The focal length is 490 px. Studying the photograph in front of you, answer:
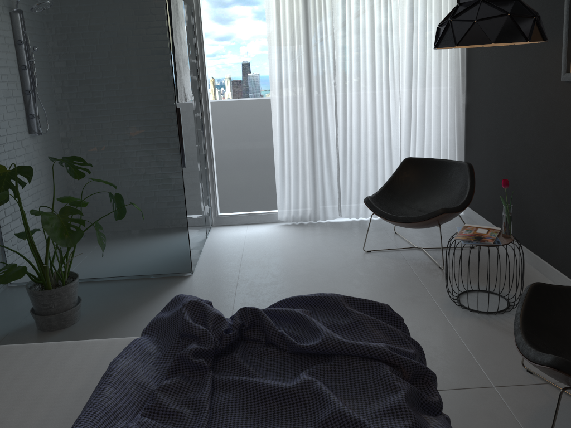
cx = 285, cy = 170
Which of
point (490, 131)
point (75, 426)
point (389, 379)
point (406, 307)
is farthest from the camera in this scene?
point (490, 131)

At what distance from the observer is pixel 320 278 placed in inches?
141

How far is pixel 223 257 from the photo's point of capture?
410 cm

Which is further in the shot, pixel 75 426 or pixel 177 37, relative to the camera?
pixel 177 37

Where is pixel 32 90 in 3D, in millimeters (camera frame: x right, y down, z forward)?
(-1781, -560, 3469)

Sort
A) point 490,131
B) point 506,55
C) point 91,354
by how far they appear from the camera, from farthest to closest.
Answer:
1. point 490,131
2. point 506,55
3. point 91,354

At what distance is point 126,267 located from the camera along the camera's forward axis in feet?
12.3

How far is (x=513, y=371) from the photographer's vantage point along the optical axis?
94.2 inches

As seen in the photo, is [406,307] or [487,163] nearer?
[406,307]

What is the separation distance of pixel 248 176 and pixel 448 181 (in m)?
1.90

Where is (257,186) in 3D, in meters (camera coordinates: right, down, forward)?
(-0.28, 0.16, 4.93)

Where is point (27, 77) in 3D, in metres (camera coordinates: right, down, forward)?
(-1.81, -0.65, 3.45)

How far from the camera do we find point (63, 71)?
136 inches

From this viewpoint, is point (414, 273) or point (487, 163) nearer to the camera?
point (414, 273)

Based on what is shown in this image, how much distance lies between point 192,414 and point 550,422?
5.05 feet

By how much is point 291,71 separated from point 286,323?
3164mm

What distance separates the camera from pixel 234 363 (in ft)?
5.46

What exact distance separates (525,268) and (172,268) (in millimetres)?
2600

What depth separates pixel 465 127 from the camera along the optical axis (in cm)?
473

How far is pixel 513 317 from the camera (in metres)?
2.89

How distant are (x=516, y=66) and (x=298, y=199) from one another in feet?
7.33

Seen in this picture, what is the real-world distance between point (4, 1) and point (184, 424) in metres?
3.14

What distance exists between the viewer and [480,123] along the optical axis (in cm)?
437
